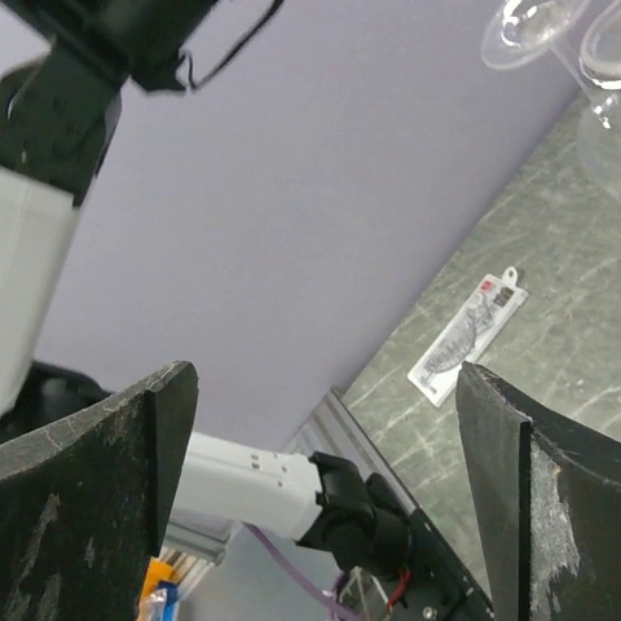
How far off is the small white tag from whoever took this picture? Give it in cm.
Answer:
The z-distance from the camera to the small white tag is 70.2 centimeters.
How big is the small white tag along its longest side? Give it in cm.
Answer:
The true length of the small white tag, not its pixel size, is 19.0 centimeters.
